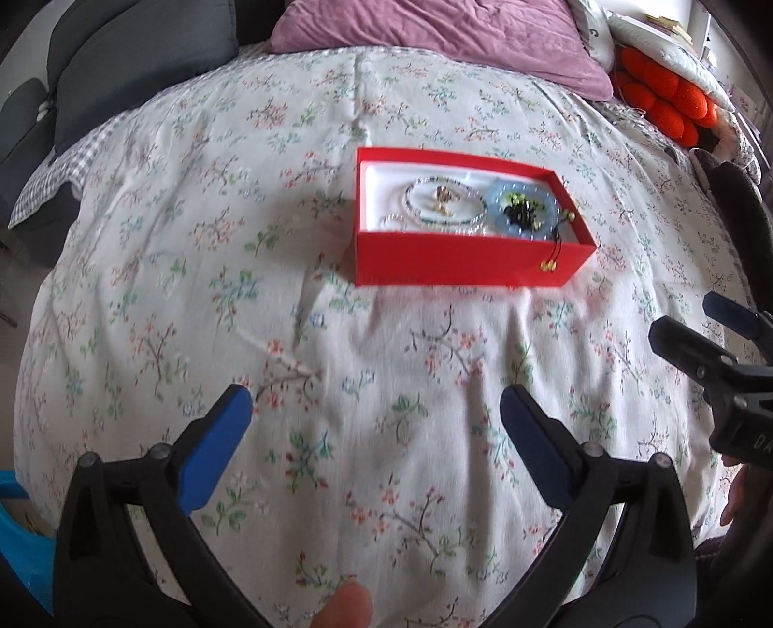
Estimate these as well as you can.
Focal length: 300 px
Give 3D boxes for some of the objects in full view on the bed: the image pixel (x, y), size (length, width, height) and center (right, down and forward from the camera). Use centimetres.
- red box: [382, 257], [18.3, 10.3, 4.6], [7.0, -7.5, 21.2] cm

